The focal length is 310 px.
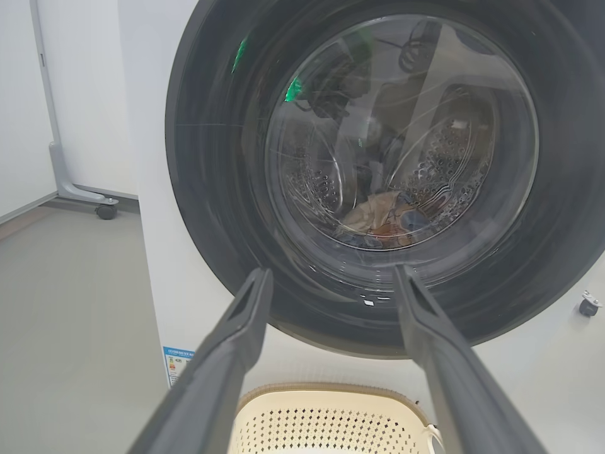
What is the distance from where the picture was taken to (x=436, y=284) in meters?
0.37

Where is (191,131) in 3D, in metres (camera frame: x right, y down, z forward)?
(-0.097, -0.084, 0.273)

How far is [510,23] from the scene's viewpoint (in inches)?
8.87

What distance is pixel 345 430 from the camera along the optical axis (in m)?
0.48

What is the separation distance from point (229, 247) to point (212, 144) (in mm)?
113

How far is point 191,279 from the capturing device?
15.01 inches

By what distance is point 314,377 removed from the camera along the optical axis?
450mm

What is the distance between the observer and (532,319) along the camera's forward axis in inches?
13.74

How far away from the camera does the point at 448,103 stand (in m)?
0.28

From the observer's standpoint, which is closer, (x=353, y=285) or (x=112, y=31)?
(x=353, y=285)

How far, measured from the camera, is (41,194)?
880mm

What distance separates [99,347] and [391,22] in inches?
26.50

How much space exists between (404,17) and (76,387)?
2.209ft

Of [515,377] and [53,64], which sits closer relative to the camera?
[515,377]

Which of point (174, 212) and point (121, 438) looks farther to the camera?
point (121, 438)

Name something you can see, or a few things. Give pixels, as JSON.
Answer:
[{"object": "door", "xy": [585, 157]}]

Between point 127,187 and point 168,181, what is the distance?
700 mm

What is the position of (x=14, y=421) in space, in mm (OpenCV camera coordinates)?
(-416, 281, 453)
